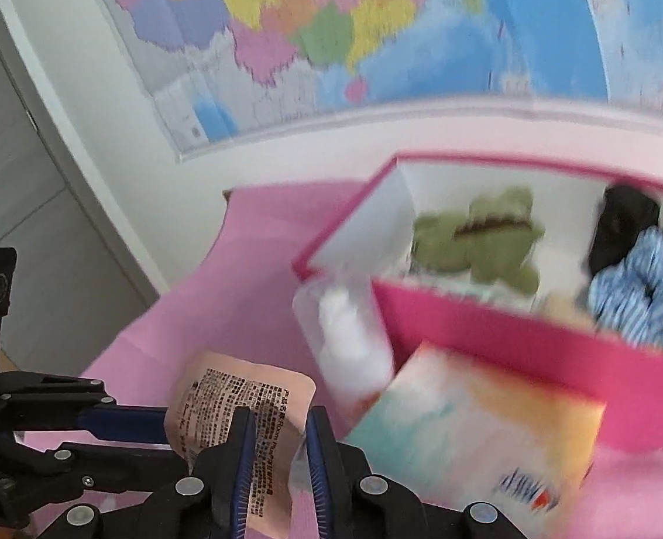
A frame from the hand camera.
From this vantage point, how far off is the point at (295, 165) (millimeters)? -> approx. 531mm
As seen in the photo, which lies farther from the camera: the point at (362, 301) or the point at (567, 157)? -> the point at (567, 157)
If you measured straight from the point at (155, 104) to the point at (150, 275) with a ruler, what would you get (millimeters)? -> approx. 909mm
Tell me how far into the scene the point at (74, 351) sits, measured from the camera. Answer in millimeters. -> approx. 1135mm
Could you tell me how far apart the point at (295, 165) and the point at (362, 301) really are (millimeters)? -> approx. 390mm
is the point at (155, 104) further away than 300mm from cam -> yes
